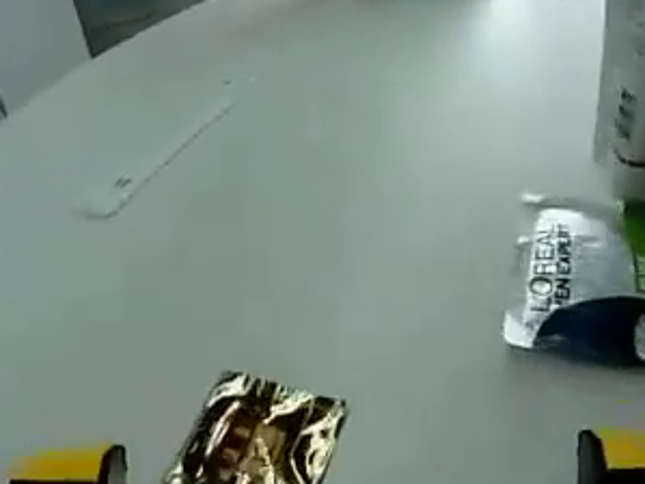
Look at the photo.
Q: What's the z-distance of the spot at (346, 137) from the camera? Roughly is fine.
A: 14 inches.
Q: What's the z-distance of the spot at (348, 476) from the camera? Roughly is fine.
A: 6 inches.
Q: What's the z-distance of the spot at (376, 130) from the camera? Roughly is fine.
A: 14 inches.
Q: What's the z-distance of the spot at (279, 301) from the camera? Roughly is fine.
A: 9 inches.
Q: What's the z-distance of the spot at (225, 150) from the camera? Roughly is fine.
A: 15 inches.
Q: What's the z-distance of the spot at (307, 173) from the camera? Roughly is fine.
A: 13 inches.
